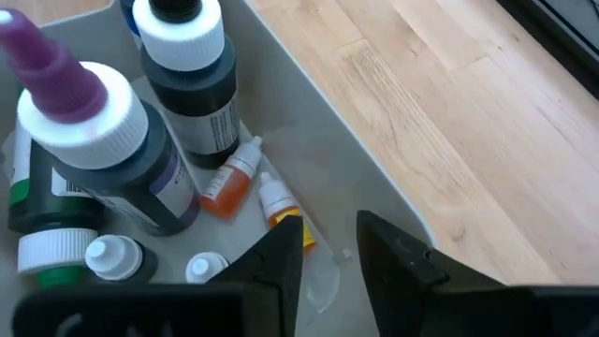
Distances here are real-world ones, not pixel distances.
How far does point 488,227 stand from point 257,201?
149 millimetres

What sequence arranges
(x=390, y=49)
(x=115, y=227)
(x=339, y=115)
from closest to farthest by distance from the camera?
(x=339, y=115), (x=115, y=227), (x=390, y=49)

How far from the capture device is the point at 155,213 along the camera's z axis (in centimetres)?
12.4

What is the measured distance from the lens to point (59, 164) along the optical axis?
8.8 cm

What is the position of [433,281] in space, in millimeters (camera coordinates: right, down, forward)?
(26, 22, 60)

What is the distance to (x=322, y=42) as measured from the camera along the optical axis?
0.237 meters

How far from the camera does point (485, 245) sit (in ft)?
0.627

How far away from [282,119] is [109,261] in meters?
0.093

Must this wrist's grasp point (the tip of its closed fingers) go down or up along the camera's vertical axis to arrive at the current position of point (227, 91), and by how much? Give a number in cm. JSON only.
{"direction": "up", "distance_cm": 5.0}

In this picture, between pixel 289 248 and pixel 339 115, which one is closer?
pixel 289 248

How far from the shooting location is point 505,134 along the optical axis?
231 mm

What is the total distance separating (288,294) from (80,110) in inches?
2.66

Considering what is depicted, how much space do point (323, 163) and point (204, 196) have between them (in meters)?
0.065

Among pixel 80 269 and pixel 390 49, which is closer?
pixel 80 269

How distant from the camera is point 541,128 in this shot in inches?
9.41

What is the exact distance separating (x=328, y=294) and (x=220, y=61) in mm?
125

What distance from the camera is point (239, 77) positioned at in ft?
0.532

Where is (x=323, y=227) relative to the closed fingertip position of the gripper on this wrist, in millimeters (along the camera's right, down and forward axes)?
(1, 13, 57)

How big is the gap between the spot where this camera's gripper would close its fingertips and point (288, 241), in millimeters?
33

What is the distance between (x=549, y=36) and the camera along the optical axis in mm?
280

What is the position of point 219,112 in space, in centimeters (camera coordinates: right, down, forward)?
(-3.4, -2.4, 12.8)

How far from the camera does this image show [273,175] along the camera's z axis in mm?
180

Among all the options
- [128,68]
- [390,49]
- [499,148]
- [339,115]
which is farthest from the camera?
[390,49]

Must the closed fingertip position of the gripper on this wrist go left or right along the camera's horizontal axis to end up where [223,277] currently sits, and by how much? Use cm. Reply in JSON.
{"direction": "left", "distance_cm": 2.6}

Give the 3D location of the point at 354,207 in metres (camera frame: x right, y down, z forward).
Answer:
(0.023, 0.016, 0.131)
